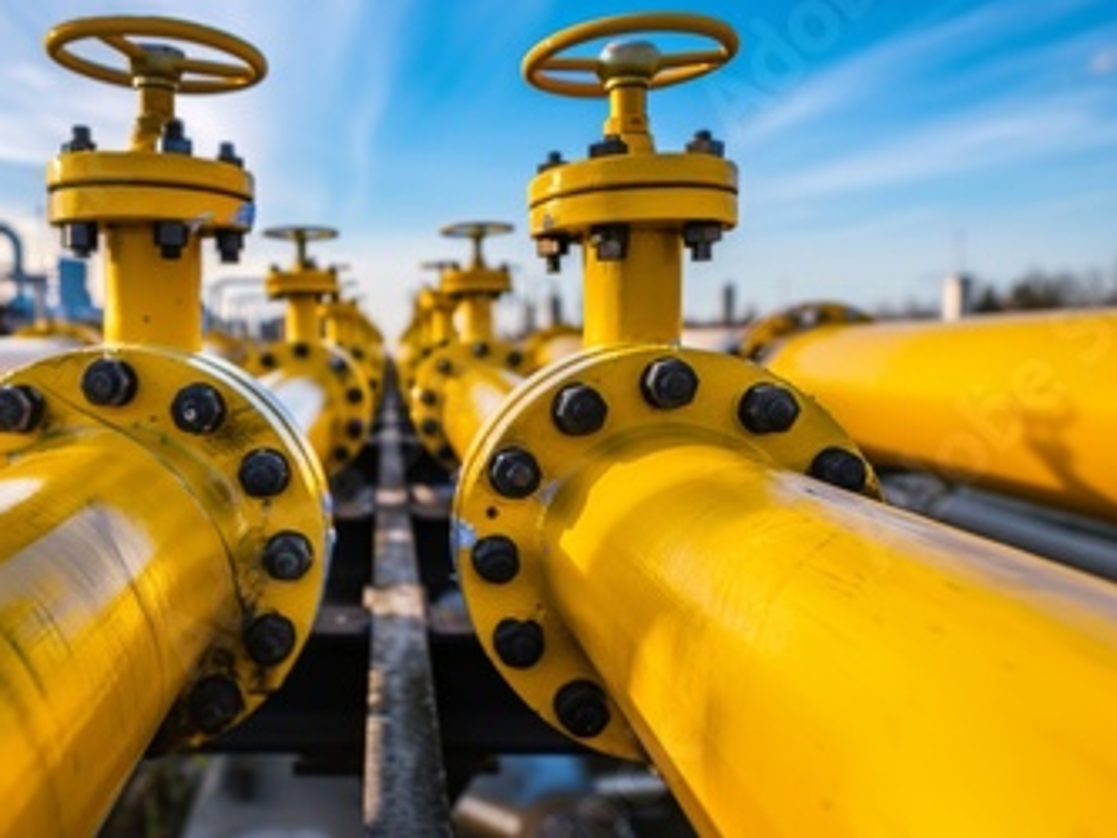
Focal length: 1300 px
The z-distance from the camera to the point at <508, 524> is 153 centimeters.
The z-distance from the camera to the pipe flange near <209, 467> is 149 centimeters.
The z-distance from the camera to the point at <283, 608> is 151 centimeters.
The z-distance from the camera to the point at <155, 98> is 172 centimeters.
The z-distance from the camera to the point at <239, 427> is 151 centimeters.
